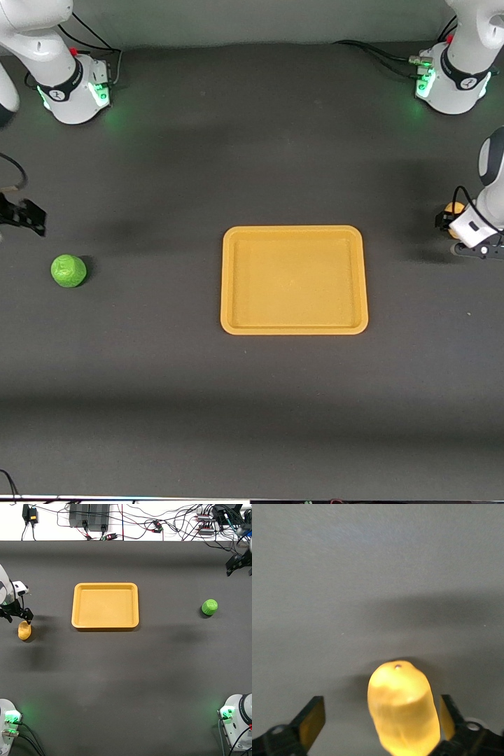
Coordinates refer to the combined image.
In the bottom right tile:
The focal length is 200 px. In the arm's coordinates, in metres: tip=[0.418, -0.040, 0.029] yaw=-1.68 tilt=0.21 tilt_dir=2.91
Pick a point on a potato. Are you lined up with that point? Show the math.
Potato: pixel (401, 706)
Going straight down, the gripper lands at: (383, 709)
Error right in the image ≈ 0.015 m
Error up in the image ≈ 0.007 m
Image right, in the arm's axes = (cos(yaw), sin(yaw)) = (cos(-1.68), sin(-1.68)) = (-0.109, -0.994)
Image up, in the arm's axes = (-sin(yaw), cos(yaw)) = (0.994, -0.109)
Move = error right × image right + error up × image up = 0.015 × (-0.109, -0.994) + 0.007 × (0.994, -0.109) = (0.005, -0.016) m
Target = tip + move = (0.418, -0.040) + (0.005, -0.016) = (0.423, -0.056) m
Distance to move = √(0.005² + (-0.016)²) = 0.017 m
Lined up (within 0.02 m)? 0.017 < 0.02, so yes
